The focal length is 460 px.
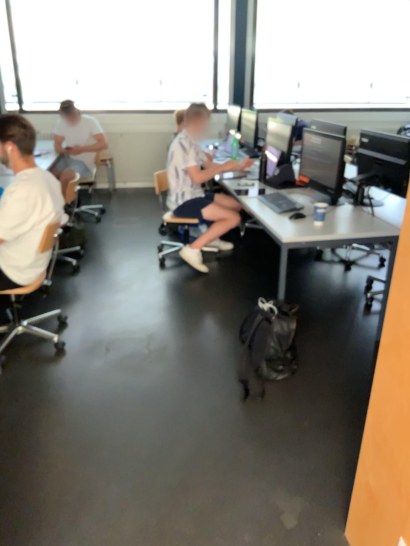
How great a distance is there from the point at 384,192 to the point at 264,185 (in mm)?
1072

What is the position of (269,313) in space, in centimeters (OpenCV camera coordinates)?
(35, 25, 247)

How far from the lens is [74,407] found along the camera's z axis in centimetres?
231

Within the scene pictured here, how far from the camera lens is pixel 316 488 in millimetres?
1869

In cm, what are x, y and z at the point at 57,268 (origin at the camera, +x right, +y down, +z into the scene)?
(-111, 1, 350)

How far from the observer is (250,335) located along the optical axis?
101 inches

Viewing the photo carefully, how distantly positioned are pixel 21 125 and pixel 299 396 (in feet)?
6.70

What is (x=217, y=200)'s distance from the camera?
4.05 metres

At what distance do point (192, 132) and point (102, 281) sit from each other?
1467 mm

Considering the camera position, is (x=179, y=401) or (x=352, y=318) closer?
(x=179, y=401)

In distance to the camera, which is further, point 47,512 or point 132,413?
point 132,413

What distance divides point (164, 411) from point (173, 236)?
2103mm

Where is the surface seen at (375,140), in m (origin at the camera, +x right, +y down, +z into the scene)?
(1.16, -0.85, 3.10)

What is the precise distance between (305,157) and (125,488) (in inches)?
97.4

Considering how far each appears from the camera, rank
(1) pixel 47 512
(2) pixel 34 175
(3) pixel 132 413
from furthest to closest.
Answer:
(2) pixel 34 175 → (3) pixel 132 413 → (1) pixel 47 512

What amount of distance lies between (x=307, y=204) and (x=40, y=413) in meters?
2.15

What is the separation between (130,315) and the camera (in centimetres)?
321

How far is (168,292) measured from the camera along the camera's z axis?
3.56 meters

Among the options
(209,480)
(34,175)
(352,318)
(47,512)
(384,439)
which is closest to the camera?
(384,439)

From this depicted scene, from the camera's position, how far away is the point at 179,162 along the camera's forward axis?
3.85 m

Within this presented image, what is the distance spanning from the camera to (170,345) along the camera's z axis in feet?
9.37

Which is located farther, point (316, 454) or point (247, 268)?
point (247, 268)

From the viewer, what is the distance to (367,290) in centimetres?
358
